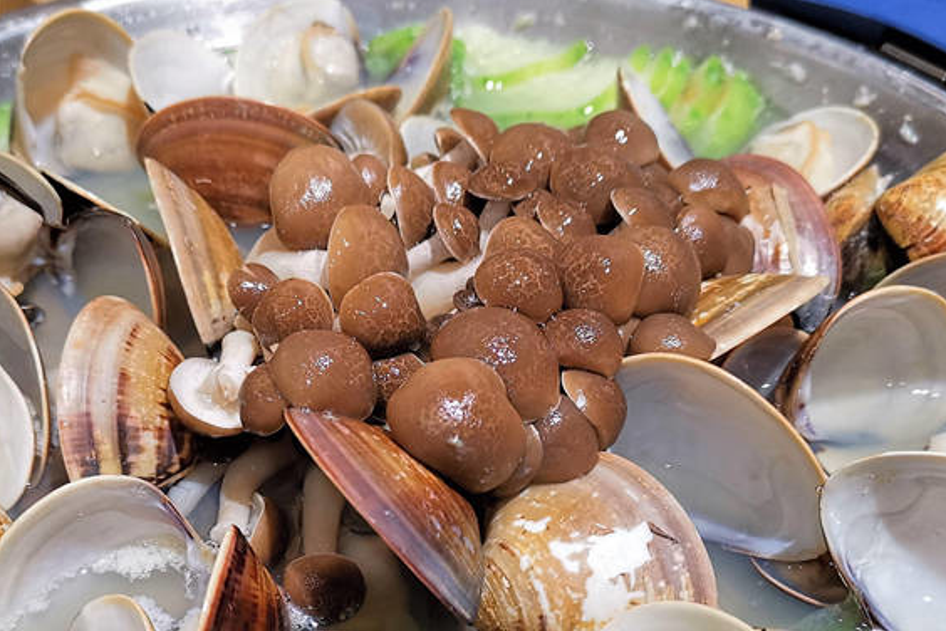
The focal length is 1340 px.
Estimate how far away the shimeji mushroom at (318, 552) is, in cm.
22.3
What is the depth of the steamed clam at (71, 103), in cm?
33.9
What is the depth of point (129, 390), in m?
0.228
